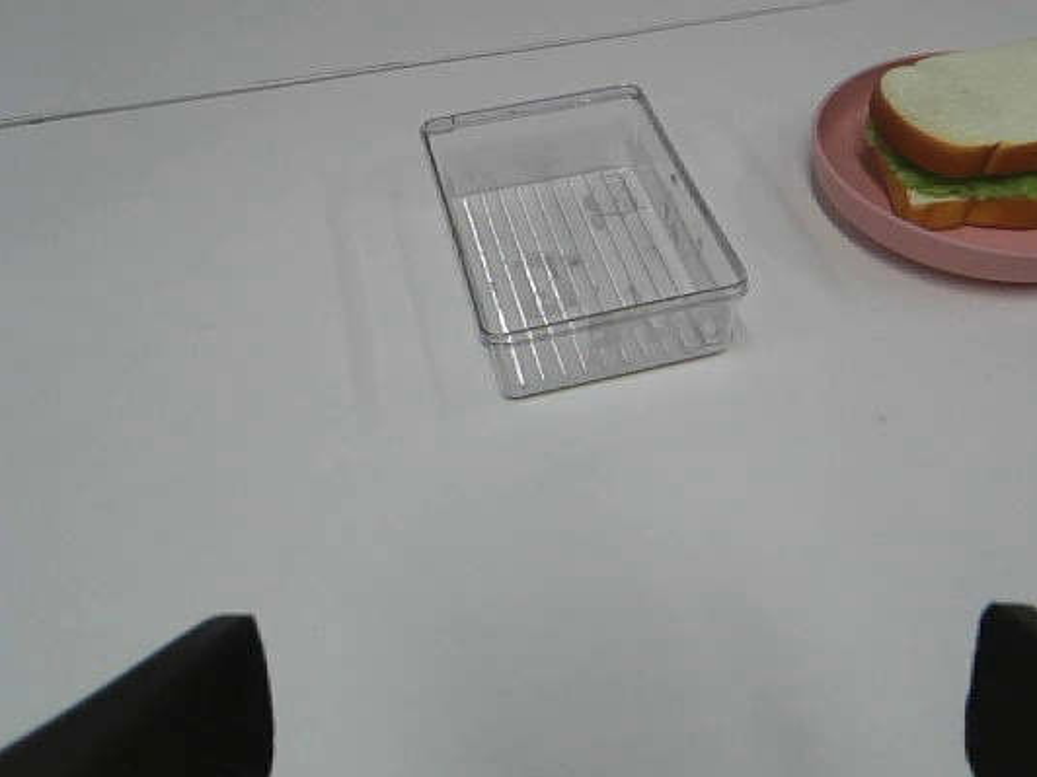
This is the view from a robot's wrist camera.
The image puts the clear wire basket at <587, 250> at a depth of 55.6 centimetres.
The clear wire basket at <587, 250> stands 4.5 centimetres high.
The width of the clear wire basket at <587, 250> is 14.2 centimetres.
